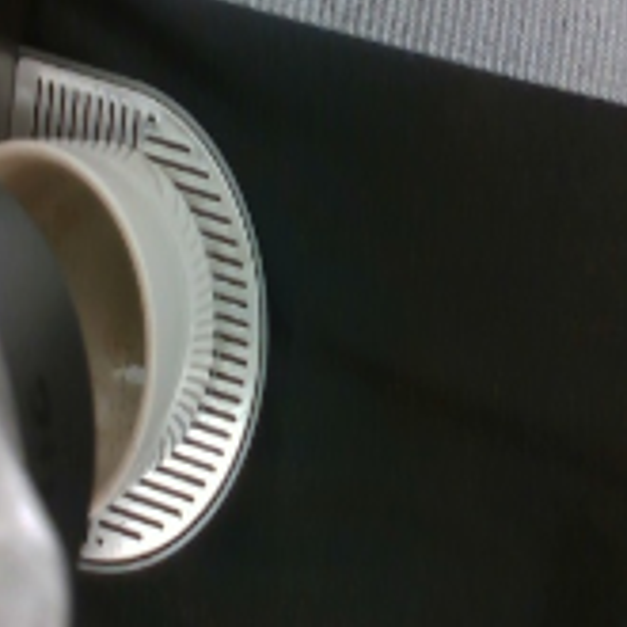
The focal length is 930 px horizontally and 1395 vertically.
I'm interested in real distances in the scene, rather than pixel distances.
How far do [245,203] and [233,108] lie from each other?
1.17 inches

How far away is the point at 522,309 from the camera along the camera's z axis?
0.421m

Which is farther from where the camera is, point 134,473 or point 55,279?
point 134,473

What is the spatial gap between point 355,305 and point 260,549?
89 millimetres

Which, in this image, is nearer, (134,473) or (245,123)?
(134,473)

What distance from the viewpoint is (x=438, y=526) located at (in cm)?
43.0

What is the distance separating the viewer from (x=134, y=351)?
1.386ft

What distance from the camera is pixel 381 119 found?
42.5 centimetres

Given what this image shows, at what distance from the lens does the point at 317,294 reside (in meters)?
0.431

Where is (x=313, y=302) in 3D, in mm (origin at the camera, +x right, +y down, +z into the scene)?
(0, -4, 431)

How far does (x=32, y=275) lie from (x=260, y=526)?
235 millimetres

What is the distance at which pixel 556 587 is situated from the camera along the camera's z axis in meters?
0.425

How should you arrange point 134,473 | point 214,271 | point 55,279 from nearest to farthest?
1. point 55,279
2. point 134,473
3. point 214,271

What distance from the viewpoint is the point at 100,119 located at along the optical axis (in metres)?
0.415

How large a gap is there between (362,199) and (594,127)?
10.4 cm

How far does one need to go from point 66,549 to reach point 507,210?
25.7 cm

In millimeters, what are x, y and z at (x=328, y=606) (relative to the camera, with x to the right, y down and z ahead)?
(7, 91, 437)

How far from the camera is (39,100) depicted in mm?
419

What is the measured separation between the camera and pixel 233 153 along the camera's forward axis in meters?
0.432

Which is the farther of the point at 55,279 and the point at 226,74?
the point at 226,74

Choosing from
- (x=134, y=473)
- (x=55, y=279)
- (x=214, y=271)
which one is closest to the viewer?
(x=55, y=279)

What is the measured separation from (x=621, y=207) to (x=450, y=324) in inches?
3.22

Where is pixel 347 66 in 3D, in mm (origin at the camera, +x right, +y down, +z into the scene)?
(16, -75, 425)
